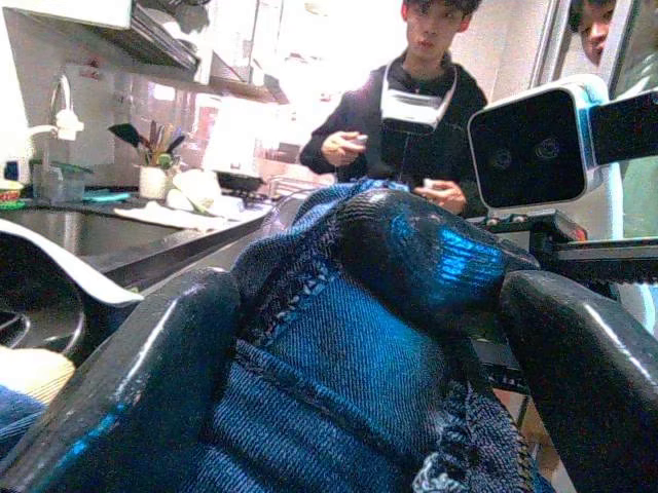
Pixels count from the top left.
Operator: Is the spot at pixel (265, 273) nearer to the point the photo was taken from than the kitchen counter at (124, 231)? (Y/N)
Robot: Y
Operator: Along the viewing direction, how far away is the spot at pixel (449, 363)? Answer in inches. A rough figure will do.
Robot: 4in
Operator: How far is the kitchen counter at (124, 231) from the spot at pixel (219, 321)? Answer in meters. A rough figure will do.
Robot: 0.85m
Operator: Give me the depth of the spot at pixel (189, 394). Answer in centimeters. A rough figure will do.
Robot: 7cm
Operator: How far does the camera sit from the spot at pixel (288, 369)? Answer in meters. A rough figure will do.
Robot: 0.08m
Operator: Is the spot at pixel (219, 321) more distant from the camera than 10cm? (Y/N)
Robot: N
